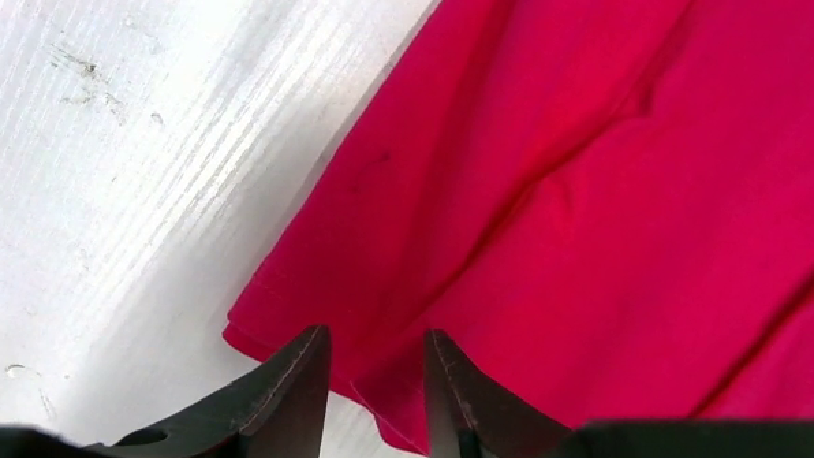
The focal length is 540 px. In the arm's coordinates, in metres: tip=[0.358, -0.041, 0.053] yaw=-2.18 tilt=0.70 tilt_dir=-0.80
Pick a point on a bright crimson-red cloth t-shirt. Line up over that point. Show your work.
Bright crimson-red cloth t-shirt: pixel (585, 182)
Where the gripper would land: (368, 319)
Gap right in the picture ≈ 0.070 m
Gap up in the picture ≈ 0.043 m
Picture right, in the arm's axes = (cos(yaw), sin(yaw)) = (cos(-2.18), sin(-2.18)) = (-0.572, -0.820)
Picture up, in the arm's axes = (-sin(yaw), cos(yaw)) = (0.820, -0.572)
Move = gap right × picture right + gap up × picture up = 0.070 × (-0.572, -0.820) + 0.043 × (0.820, -0.572) = (-0.005, -0.082) m
Target = tip + move = (0.358, -0.041) + (-0.005, -0.082) = (0.353, -0.123) m
Length of the move = √((-0.005)² + (-0.082)²) = 0.082 m
Lined up to begin with (within 0.02 m)? 0.082 ≥ 0.02, so no
